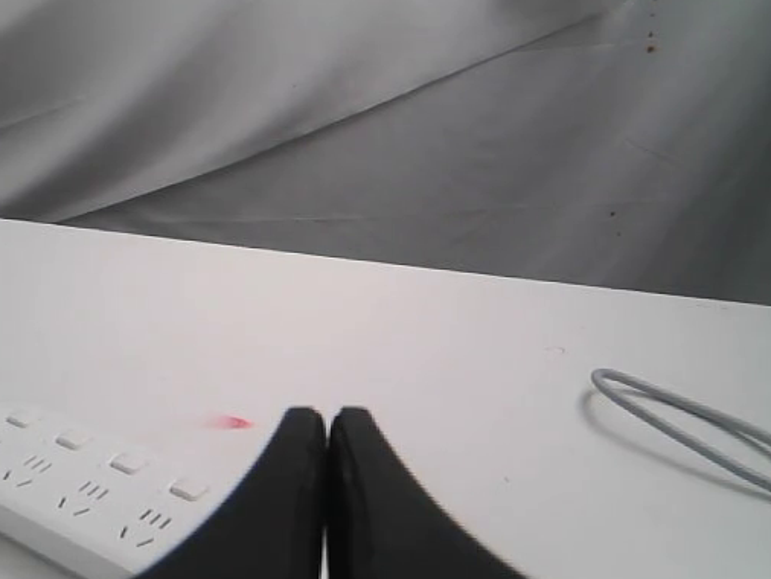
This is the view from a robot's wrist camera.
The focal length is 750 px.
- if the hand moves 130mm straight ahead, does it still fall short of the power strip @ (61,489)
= Yes
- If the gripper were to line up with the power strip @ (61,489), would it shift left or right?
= left
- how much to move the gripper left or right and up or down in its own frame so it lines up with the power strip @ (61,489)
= 127mm left, 155mm down
